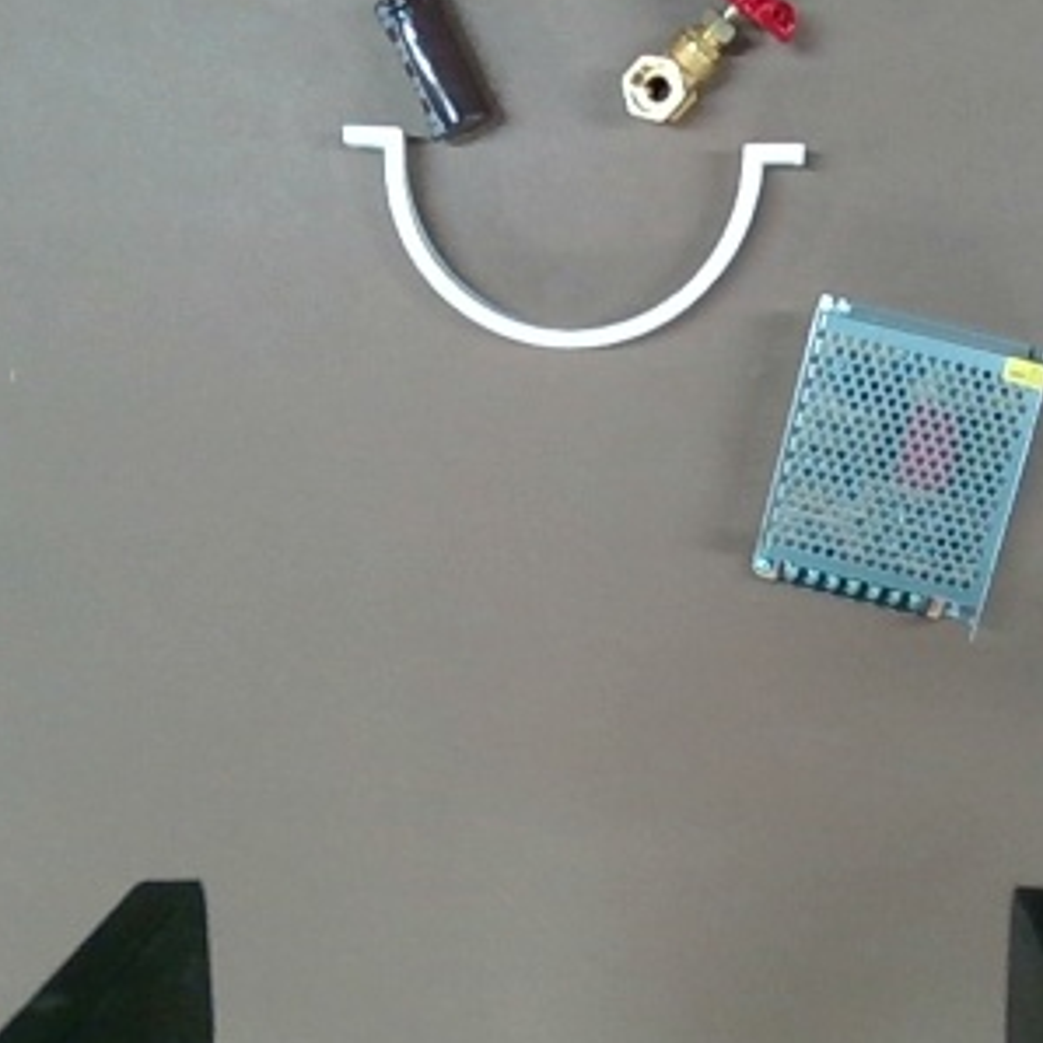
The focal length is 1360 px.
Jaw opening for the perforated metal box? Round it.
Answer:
~10 cm.
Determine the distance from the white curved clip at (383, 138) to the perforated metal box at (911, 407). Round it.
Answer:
~25 cm.
